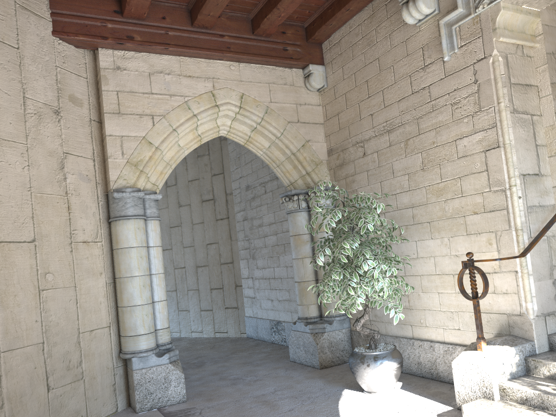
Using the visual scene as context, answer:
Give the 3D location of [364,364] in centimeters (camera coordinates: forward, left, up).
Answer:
(348, -62, -97)

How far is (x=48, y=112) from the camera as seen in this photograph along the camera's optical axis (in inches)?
139

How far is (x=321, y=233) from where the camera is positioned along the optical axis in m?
4.71

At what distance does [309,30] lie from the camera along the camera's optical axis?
15.3ft

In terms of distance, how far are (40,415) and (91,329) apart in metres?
0.70

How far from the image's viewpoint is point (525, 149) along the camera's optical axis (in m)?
3.14

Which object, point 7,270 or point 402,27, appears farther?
point 402,27

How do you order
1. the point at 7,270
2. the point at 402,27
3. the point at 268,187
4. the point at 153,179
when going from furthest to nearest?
1. the point at 268,187
2. the point at 153,179
3. the point at 402,27
4. the point at 7,270

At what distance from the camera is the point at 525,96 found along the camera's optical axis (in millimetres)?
3197

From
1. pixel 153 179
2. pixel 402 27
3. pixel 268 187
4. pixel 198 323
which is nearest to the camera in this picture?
pixel 402 27

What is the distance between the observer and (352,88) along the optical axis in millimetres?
4432

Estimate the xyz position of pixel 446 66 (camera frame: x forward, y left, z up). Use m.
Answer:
(3.46, -1.21, 1.18)

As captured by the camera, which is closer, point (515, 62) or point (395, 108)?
point (515, 62)

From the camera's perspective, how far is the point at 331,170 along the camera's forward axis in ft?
15.8

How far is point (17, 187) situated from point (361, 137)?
281cm

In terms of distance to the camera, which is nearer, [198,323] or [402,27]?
[402,27]

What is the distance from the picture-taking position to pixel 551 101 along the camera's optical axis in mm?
3196

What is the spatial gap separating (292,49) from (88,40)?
1.86 metres

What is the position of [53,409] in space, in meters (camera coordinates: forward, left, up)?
(3.24, 1.51, -1.21)

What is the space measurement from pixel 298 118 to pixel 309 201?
0.82 metres

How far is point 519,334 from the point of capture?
121 inches

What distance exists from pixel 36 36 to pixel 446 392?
3.91m

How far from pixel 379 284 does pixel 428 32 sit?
1918 millimetres
